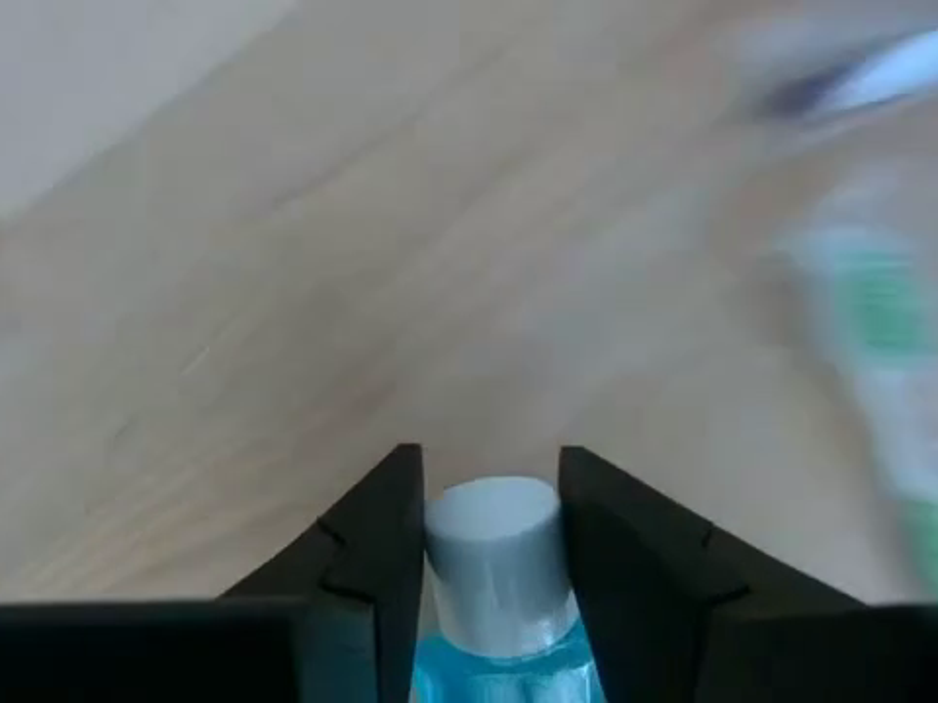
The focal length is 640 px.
**Question:** how wide would u say the white cap is
Answer in a sentence.
**Answer:** That'd be about 1.9 cm.

**Question:** How far away from the viewer does the white cap sit? Tell me briefly.
**Answer:** About 9.1 cm.

